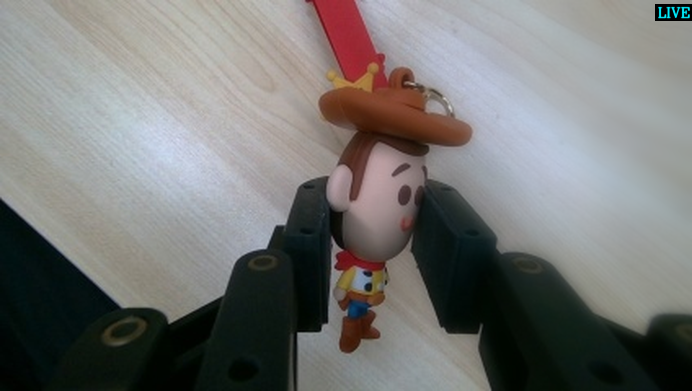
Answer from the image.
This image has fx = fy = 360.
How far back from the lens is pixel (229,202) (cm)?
Estimated at 17.7 cm.

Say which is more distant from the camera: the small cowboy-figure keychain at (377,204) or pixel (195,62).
Pixel (195,62), by depth.

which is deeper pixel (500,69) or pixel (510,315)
Probably pixel (500,69).

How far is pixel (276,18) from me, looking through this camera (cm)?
Around 17.4 cm.

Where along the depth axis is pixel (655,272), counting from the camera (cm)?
I'd estimate 17.0 cm.

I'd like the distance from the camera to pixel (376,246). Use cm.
9.4 cm, roughly.

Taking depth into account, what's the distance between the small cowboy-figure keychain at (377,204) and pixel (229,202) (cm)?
Best guess: 10.8 cm.

